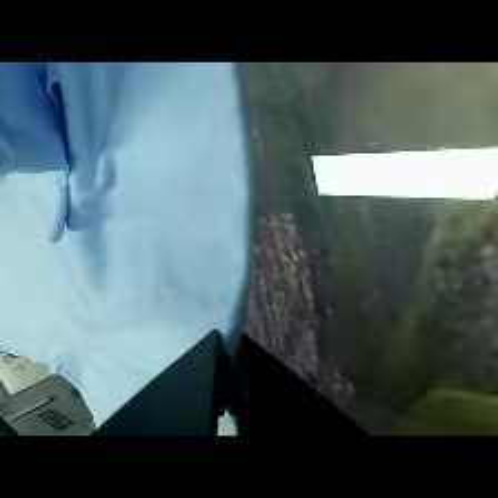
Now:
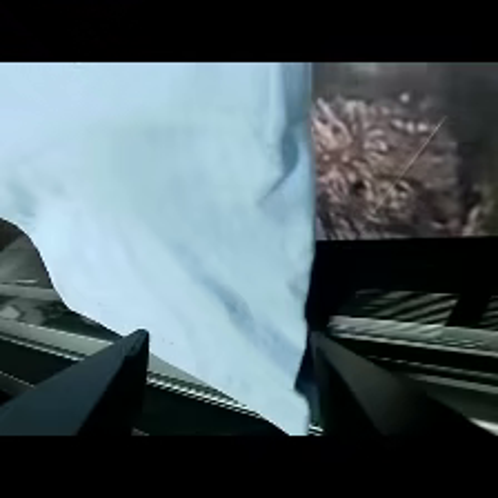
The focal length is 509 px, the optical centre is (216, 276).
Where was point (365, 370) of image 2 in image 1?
on the gripper
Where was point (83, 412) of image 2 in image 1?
on the gripper
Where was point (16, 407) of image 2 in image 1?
on the gripper
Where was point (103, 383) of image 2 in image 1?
on the gripper
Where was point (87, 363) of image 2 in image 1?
on the gripper
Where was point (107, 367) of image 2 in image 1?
on the gripper
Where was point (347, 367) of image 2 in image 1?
on the gripper
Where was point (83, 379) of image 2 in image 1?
on the gripper
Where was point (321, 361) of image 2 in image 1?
on the gripper
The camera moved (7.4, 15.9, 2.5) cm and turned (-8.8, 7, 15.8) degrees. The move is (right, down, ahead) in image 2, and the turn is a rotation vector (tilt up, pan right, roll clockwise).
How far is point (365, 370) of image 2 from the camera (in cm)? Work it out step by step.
Match in image 1: it moves with the camera, so can't triangulate
Depth by eye ≈ 13.4 cm
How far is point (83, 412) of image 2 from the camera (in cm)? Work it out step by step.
Match in image 1: it moves with the camera, so can't triangulate
Depth by eye ≈ 11.1 cm
